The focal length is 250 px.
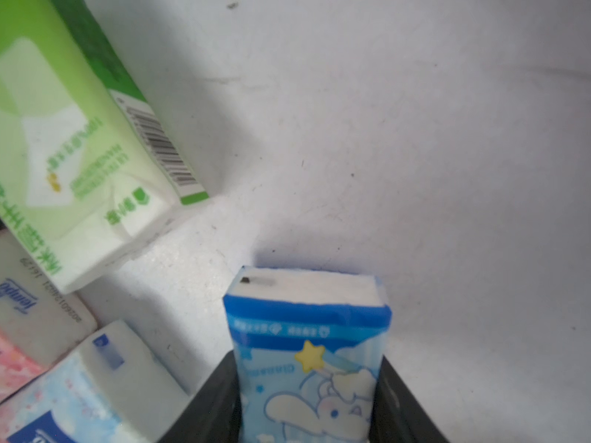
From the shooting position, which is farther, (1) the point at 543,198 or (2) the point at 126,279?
(2) the point at 126,279

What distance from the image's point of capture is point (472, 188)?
0.281 feet

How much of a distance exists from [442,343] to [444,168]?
0.07 m

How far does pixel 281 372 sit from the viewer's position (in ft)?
0.24

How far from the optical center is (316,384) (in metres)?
0.07

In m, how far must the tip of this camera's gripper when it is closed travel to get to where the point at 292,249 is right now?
0.04

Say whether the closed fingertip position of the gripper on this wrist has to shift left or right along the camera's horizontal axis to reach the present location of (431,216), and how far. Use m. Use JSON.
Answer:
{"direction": "right", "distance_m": 0.046}

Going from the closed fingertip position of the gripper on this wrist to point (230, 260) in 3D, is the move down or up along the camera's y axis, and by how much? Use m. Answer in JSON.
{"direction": "up", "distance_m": 0.036}

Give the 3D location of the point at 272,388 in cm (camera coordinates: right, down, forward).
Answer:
(-0.7, 4.7, 7.5)

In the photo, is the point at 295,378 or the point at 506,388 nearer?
the point at 295,378

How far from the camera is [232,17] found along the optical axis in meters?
0.08

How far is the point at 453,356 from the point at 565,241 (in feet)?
0.19

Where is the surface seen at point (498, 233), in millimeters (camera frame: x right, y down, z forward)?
(75, 4, 88)

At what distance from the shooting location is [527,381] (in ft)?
0.33

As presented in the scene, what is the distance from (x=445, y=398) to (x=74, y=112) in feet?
0.54

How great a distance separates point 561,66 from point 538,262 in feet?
0.20

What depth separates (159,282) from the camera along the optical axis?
4.28 inches

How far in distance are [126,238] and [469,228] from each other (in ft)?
0.38

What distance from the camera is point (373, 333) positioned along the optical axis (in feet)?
0.22

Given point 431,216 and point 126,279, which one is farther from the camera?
point 126,279

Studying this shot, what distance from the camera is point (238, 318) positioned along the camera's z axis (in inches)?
2.77

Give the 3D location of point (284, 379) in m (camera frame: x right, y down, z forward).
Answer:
(-0.003, 0.044, 0.074)

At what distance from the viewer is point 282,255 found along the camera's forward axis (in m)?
0.10

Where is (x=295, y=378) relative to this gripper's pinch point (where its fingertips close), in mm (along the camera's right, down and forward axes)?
(-4, -7, -22)

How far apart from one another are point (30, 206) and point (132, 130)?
0.04m
